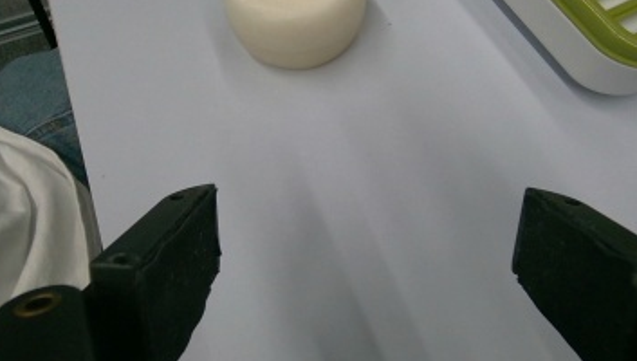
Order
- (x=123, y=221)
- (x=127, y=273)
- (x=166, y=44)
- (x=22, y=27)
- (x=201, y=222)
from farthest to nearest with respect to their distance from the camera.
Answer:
(x=22, y=27), (x=166, y=44), (x=123, y=221), (x=201, y=222), (x=127, y=273)

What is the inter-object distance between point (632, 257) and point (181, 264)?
7.9cm

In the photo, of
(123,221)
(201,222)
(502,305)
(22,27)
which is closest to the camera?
(201,222)

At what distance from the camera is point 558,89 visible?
0.18 m

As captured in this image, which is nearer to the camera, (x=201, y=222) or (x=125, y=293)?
(x=125, y=293)

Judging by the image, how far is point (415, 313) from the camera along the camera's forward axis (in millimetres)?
147

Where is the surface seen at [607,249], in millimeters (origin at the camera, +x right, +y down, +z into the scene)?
(50, 12, 66)

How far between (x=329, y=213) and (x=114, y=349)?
0.350 feet

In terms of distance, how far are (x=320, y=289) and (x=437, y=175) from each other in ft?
0.22

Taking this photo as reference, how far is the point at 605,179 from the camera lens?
162 mm

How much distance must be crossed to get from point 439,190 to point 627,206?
0.08 metres

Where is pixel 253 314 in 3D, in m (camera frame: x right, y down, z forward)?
(-0.025, 0.051, 0.151)

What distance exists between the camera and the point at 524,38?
0.19m

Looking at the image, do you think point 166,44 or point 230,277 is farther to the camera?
point 166,44

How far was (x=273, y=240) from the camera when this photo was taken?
16.1 cm

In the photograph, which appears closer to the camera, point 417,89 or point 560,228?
point 560,228

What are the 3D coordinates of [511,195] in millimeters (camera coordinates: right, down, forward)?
(81, 6, 162)

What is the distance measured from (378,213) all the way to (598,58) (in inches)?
4.41

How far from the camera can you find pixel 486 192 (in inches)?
6.41

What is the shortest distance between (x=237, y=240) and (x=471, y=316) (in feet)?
0.31

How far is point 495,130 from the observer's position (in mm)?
173

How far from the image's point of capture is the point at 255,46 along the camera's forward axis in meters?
0.18

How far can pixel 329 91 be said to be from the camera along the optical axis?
0.18 m
